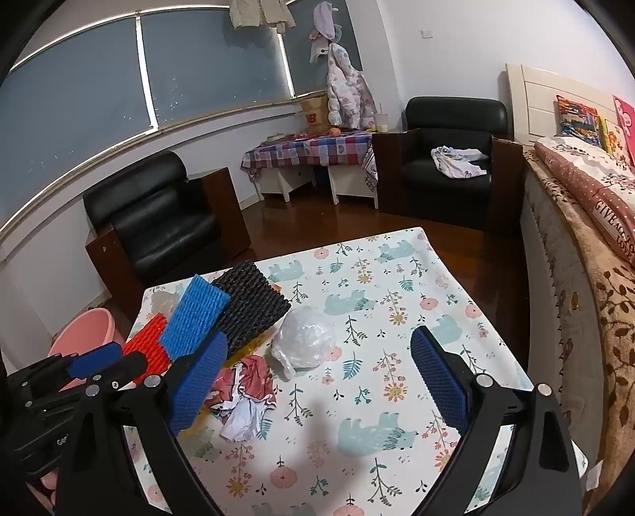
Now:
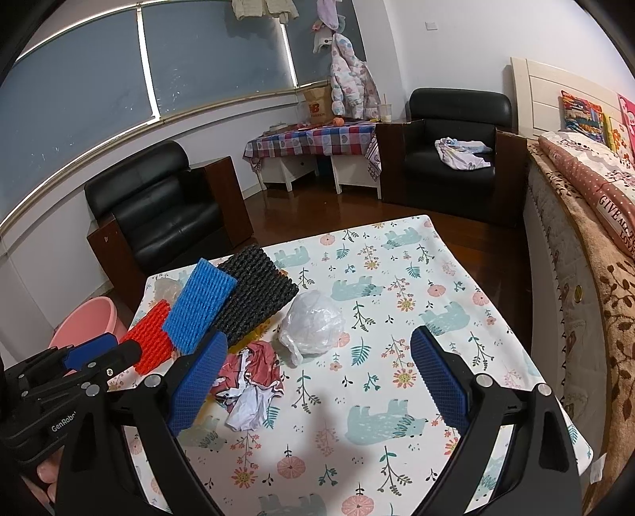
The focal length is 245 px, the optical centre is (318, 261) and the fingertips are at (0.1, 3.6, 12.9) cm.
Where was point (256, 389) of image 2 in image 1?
[249, 402]
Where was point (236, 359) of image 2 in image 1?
[230, 373]
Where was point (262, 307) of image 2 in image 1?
[254, 322]
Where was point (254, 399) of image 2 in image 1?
[247, 412]
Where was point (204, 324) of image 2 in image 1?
[199, 339]
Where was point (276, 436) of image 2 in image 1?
[269, 447]
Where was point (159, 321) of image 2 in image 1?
[156, 334]
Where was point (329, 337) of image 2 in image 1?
[320, 352]
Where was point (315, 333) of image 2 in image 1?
[307, 348]
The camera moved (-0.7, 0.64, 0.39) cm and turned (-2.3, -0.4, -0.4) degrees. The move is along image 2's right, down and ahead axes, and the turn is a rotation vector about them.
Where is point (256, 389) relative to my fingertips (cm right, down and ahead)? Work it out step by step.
Match in image 1: (249, 402)
Lens distortion: too large to triangulate
Estimated depth ~ 19.5 cm
Right of the camera ~ -5.7 cm
Down from the camera ~ 11.6 cm
From the fingertips = (right, down, depth) - fingertips = (-5.7, 11.6, 19.5) - (0.1, 3.6, 12.9) = (-5.8, 8.0, 6.6) cm
Between the fingers? no
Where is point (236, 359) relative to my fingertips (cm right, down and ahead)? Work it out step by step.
Match in image 1: (230, 373)
Lens distortion: too large to triangulate
Estimated depth ~ 20.6 cm
Right of the camera ~ -7.6 cm
Down from the camera ~ 9.1 cm
From the fingertips = (right, down, depth) - fingertips = (-7.6, 9.1, 20.6) - (0.1, 3.6, 12.9) = (-7.7, 5.5, 7.7) cm
Between the fingers? no
